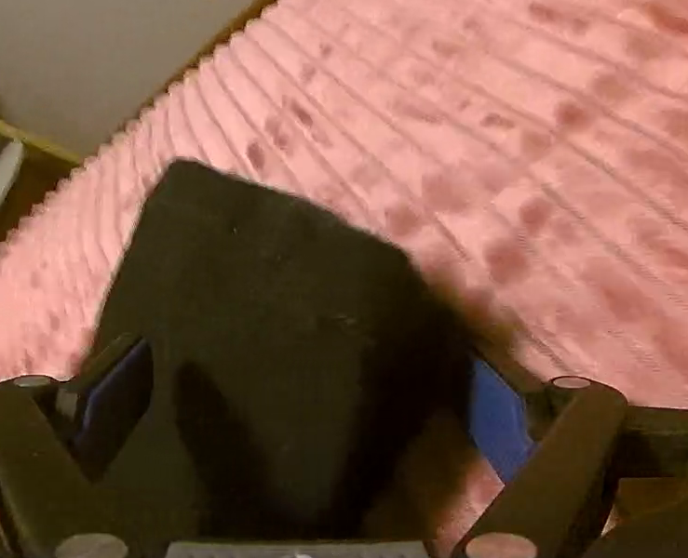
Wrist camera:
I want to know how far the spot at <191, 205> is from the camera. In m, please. In this image, the depth of the spot at <191, 205> is roughly 0.169 meters.
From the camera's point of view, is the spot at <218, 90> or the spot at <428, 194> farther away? Of the spot at <428, 194> and the spot at <218, 90>, the one with the larger depth is the spot at <218, 90>.
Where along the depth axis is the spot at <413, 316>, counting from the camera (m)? The distance from the camera to the spot at <413, 316> comes out to 0.142 meters.
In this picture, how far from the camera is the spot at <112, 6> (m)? The spot at <112, 6> lies at roughly 1.600 meters from the camera.
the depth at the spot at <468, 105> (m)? The camera sees the spot at <468, 105> at a depth of 0.198 meters.
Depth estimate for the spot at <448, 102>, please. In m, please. The estimated depth of the spot at <448, 102> from the camera is 0.206 meters.
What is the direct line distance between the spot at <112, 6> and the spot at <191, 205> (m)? The estimated distance from the spot at <191, 205> to the spot at <112, 6> is 1.668 meters.
